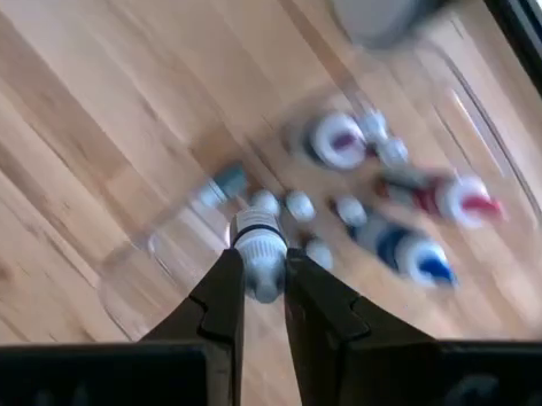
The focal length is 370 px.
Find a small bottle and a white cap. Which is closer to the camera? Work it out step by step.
Small bottle: at (401, 246), depth ~ 25.4 cm
White cap: at (299, 204), depth ~ 28.7 cm
Comparison: 25.4 < 28.7
Closer: small bottle
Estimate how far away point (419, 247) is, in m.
0.242
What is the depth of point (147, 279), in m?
0.334
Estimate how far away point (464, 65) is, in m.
0.320
